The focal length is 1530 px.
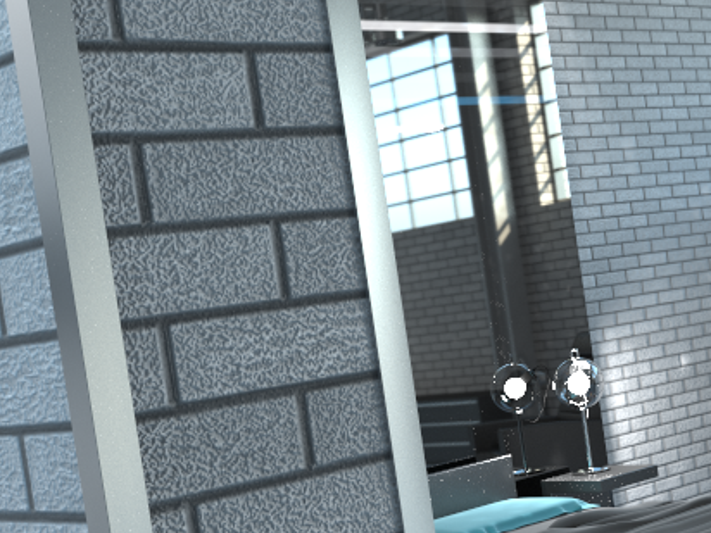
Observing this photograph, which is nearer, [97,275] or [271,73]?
[97,275]

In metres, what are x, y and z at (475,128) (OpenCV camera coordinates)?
(0.57, -0.66, 7.35)

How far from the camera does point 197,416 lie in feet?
4.07

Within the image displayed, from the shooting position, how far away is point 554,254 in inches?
298

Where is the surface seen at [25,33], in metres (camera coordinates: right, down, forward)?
(-0.24, -0.17, 1.20)

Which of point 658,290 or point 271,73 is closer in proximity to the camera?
point 271,73

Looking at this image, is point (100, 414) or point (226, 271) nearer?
point (100, 414)

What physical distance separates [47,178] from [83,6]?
138 millimetres

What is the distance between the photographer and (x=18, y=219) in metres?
1.25

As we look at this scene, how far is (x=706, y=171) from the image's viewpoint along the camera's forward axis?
8591mm

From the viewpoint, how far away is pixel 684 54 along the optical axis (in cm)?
858

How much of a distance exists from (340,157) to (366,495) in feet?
0.97

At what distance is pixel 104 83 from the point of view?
123 centimetres

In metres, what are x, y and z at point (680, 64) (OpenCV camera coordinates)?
(1.83, -1.15, 8.55)

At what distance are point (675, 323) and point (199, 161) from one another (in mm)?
7284

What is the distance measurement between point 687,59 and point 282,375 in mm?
7659

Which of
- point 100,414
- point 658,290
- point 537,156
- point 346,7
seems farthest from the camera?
point 658,290

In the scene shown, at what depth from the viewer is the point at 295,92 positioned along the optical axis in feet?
4.38

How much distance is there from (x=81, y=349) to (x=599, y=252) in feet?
22.9

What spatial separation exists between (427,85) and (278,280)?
235 inches

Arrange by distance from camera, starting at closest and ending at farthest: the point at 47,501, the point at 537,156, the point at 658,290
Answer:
the point at 47,501 < the point at 537,156 < the point at 658,290

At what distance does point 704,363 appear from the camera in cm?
842

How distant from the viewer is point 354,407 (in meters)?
1.33
